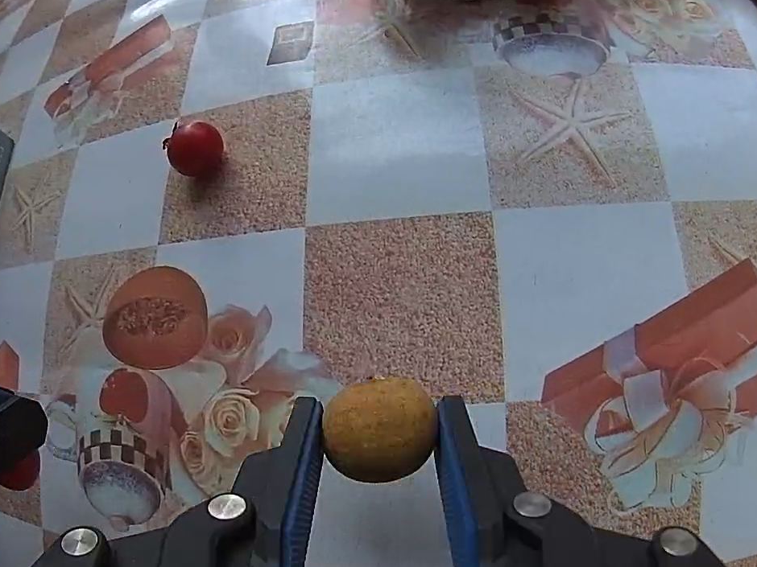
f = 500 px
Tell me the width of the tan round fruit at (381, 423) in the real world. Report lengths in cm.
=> Around 2.6 centimeters, I'd say.
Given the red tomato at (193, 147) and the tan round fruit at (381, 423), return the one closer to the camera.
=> Should be the tan round fruit.
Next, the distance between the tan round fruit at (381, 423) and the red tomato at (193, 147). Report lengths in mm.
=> It's about 131 millimeters.
